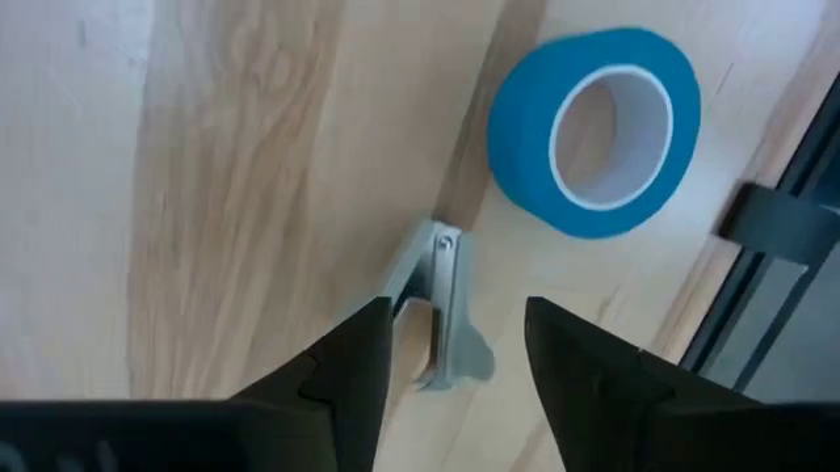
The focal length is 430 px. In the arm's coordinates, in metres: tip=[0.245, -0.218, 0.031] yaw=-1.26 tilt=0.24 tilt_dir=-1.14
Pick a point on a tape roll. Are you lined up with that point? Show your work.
Tape roll: pixel (628, 59)
Going straight down, the gripper lands at: (432, 271)
Offset right in the image ≈ 0.053 m
Offset up in the image ≈ 0.064 m
Image right, in the arm's axes = (cos(yaw), sin(yaw)) = (cos(-1.26), sin(-1.26)) = (0.306, -0.952)
Image up, in the arm's axes = (-sin(yaw), cos(yaw)) = (0.952, 0.306)
Move = offset right × image right + offset up × image up = 0.053 × (0.306, -0.952) + 0.064 × (0.952, 0.306) = (0.077, -0.031) m
New position = tip + move = (0.245, -0.218) + (0.077, -0.031) = (0.322, -0.249) m
Distance to move = √(0.077² + (-0.031)²) = 0.083 m
Lined up (within 0.02 m)? 0.083 ≥ 0.02, so no
